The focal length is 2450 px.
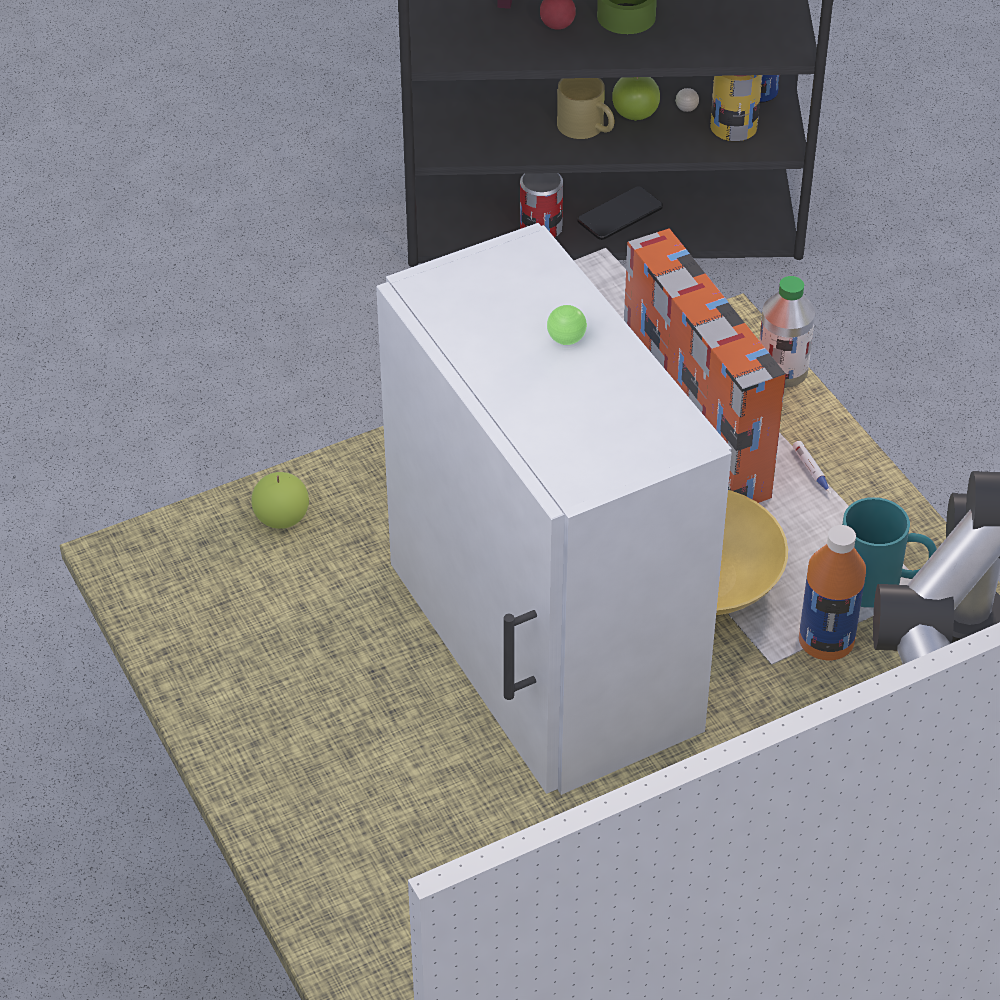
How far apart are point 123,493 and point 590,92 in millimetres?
1055

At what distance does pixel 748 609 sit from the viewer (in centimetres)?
281.2

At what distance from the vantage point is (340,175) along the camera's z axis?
4.42 meters

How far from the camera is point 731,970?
216.7 cm

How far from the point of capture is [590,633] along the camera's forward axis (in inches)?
96.86

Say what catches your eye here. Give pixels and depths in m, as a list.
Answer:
- marker (810, 464): 2.953 m
- mug (882, 542): 2.832 m

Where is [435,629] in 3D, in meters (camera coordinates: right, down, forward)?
(-0.073, 0.147, 2.790)

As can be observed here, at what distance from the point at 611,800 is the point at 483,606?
2.346 ft

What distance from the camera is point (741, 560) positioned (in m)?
2.86

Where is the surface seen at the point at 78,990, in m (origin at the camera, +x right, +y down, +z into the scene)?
(-0.561, 0.653, 3.260)

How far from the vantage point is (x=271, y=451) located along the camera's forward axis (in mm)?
3945

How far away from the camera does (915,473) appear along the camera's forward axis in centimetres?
390.8

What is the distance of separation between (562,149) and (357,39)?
29.22 inches

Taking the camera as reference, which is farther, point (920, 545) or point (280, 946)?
point (920, 545)

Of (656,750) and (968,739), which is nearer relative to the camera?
(968,739)

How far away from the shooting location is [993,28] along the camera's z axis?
471.9cm

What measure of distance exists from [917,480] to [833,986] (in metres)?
1.72

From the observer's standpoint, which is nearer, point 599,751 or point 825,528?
point 599,751
